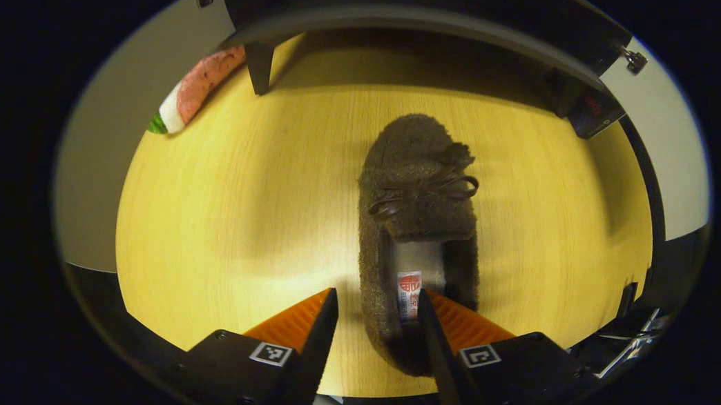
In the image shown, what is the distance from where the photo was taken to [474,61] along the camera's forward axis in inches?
9.79

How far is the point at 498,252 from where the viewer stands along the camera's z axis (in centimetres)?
17.6

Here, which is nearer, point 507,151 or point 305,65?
point 507,151

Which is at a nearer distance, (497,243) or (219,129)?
(497,243)

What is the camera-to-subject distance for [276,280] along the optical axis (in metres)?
0.191

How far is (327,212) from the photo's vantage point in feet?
0.673

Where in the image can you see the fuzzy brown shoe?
(418,229)

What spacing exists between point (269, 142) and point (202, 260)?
6.81 inches

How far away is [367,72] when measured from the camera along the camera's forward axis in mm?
248

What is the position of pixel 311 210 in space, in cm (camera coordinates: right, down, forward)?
(-4.7, 0.9, 20.7)

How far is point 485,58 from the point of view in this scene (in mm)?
251

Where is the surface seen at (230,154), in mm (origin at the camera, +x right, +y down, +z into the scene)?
(-159, -66, 229)

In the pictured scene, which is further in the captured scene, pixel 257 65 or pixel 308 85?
pixel 308 85

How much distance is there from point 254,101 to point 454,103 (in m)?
0.261

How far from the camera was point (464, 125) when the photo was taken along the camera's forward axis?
0.717ft

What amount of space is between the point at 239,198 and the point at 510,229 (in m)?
0.282

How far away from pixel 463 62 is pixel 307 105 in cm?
24.7

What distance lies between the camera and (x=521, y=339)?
5.5 centimetres
